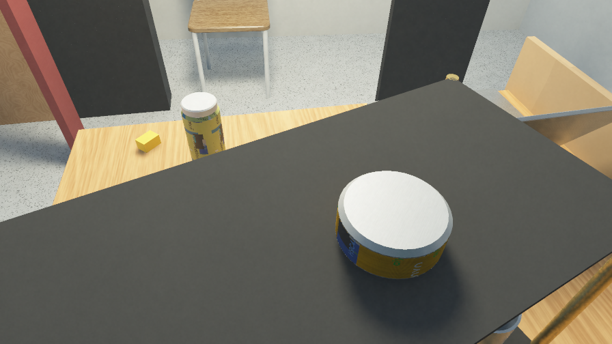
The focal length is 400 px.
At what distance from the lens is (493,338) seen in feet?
1.435

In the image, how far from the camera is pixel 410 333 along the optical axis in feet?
0.866

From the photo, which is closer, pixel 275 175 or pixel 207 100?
pixel 275 175

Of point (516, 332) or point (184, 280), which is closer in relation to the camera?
point (184, 280)

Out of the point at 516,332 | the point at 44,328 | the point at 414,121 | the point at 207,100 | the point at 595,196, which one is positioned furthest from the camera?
the point at 207,100

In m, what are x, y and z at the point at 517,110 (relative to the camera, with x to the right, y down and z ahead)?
(0.482, -0.139, 0.914)

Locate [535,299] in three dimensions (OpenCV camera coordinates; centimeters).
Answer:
(16.3, 9.0, 28.4)

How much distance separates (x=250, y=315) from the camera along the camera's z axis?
0.270 m

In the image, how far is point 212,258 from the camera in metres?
0.303

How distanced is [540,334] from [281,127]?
586mm

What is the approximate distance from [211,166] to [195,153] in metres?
0.373

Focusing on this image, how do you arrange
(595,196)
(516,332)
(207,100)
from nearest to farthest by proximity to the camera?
(595,196), (516,332), (207,100)

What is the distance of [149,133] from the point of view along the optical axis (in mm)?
809

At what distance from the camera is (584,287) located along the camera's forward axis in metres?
0.433

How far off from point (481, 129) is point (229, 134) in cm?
54.6

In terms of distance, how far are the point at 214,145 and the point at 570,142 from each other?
0.721m

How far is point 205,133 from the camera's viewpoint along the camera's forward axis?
69.5 centimetres

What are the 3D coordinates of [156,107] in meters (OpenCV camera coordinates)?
(-0.865, -0.374, 2.321)

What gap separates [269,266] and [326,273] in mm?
43

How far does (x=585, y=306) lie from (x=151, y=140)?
740 millimetres

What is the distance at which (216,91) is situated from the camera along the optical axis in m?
2.510

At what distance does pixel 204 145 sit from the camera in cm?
71.1

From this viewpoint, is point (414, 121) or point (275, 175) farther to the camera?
point (414, 121)
